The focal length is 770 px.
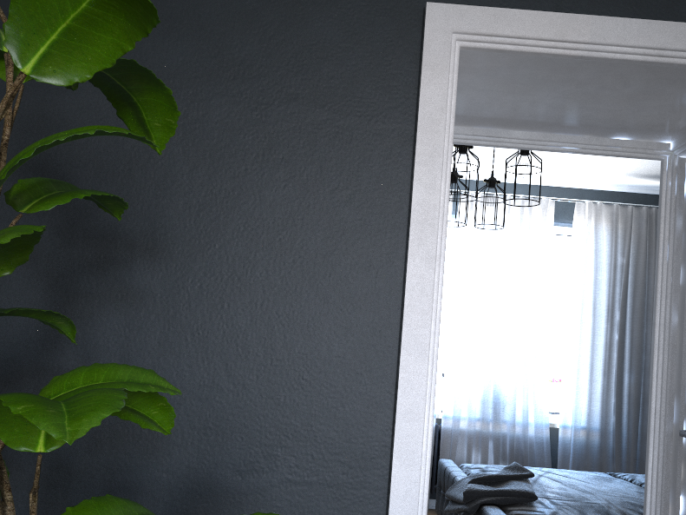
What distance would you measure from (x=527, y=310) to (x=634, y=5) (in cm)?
460

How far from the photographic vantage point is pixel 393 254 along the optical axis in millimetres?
2112

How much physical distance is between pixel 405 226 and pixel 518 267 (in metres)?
4.72

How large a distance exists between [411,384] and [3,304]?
1.13 meters

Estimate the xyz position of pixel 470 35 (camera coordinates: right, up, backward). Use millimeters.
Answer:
(354, 615, -2166)

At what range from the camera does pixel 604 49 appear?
216cm

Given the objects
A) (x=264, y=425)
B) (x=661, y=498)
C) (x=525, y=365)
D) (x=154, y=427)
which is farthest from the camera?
(x=525, y=365)

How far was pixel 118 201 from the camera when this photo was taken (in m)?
1.30

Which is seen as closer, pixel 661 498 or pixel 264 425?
pixel 264 425

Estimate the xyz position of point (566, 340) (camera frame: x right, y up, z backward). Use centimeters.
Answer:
(194, -71, -661)

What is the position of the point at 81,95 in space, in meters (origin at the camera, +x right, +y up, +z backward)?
(-0.73, 0.45, -2.17)

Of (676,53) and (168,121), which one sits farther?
(676,53)

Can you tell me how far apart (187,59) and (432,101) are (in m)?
0.69

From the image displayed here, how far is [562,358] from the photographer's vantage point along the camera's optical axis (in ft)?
23.0

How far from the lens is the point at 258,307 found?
2.10 meters

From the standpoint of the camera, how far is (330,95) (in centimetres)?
217

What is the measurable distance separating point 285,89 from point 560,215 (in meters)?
5.25

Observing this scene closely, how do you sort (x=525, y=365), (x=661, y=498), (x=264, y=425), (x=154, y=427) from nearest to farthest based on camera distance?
(x=154, y=427), (x=264, y=425), (x=661, y=498), (x=525, y=365)

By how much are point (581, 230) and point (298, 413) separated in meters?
5.21

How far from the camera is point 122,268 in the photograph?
2110mm

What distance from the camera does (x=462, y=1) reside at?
220 centimetres

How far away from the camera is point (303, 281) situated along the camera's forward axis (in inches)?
82.9

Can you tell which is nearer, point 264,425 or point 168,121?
point 168,121
